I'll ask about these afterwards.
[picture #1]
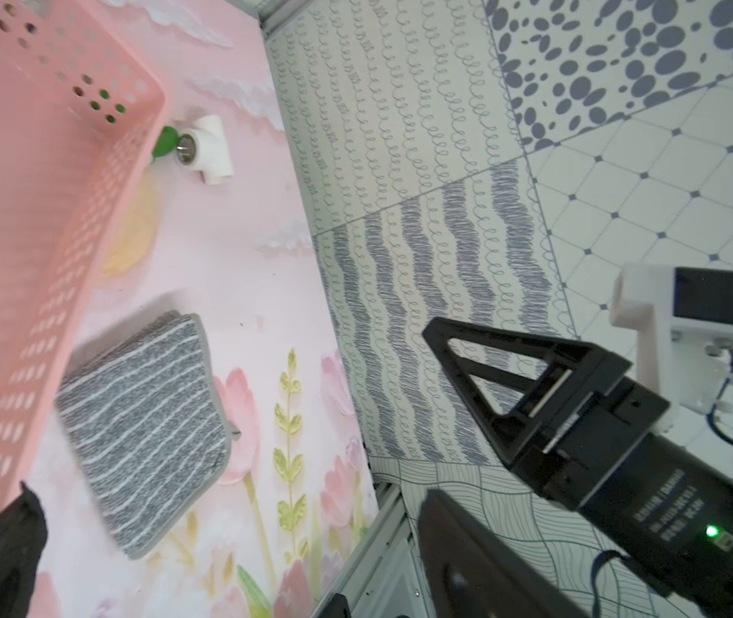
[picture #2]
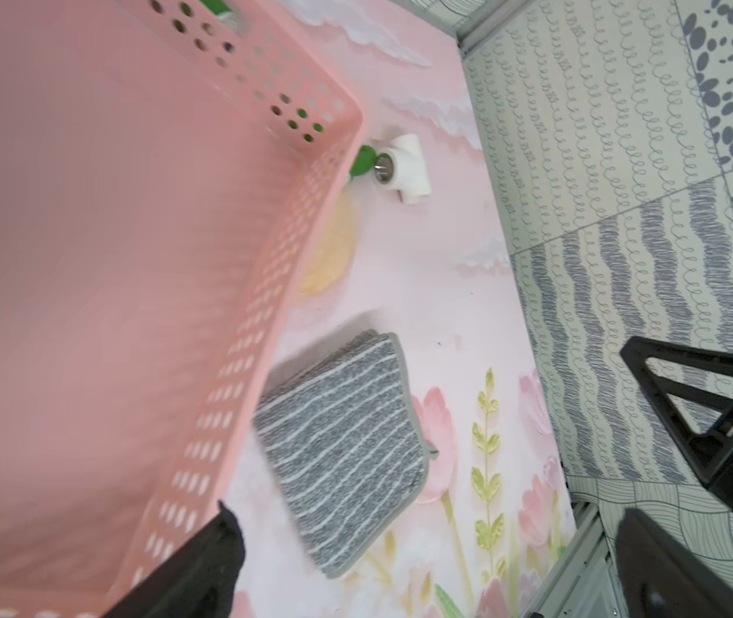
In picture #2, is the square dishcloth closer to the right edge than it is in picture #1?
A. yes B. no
A
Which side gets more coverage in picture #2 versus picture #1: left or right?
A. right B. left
B
